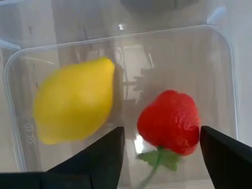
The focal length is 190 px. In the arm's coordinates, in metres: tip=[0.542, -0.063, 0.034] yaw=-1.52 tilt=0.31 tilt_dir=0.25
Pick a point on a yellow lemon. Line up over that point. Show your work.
Yellow lemon: at (74, 100)
Going straight down, the gripper lands at: (164, 134)
Error right in the image ≈ -0.055 m
Error up in the image ≈ 0.019 m
Image right, in the arm's axes = (cos(yaw), sin(yaw)) = (cos(-1.52), sin(-1.52)) = (0.051, -0.999)
Image up, in the arm's axes = (-sin(yaw), cos(yaw)) = (0.999, 0.051)
Move = error right × image right + error up × image up = -0.055 × (0.051, -0.999) + 0.019 × (0.999, 0.051) = (0.016, 0.056) m
Goal = tip + move = (0.542, -0.063) + (0.016, 0.056) = (0.558, -0.007) m
Distance to move = √(0.016² + 0.056²) = 0.058 m
Lined up before the move (within 0.02 m)? 0.058 ≥ 0.02, so no
